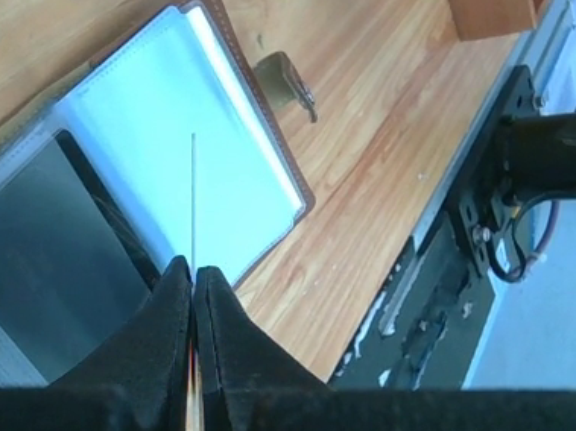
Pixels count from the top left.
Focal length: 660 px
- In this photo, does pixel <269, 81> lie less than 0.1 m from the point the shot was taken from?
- Nope
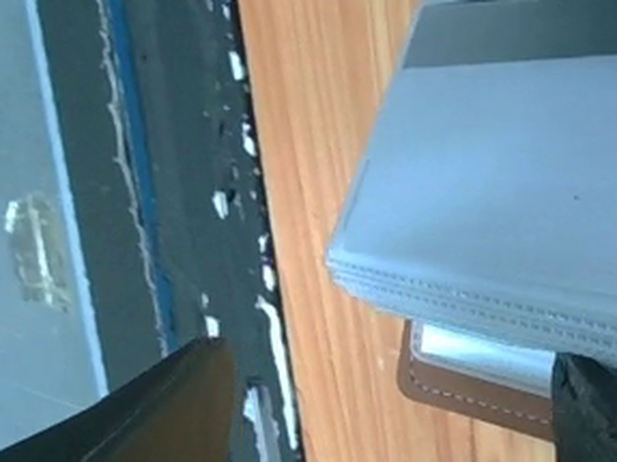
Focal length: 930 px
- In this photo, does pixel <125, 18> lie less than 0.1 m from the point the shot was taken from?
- Nope
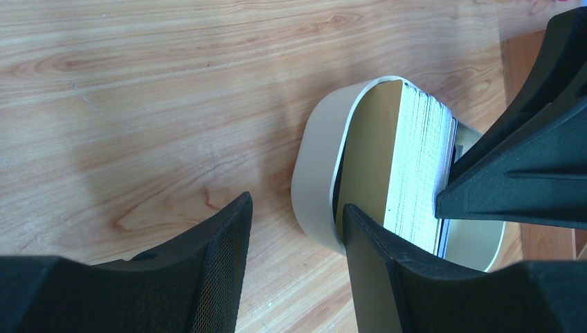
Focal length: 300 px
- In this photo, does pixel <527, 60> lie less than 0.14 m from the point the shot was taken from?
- Nope
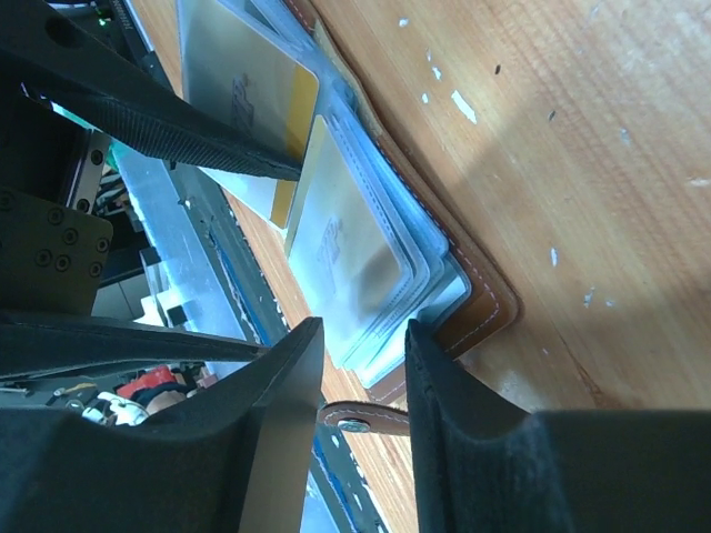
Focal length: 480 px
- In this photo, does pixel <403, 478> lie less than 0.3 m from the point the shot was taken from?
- Yep
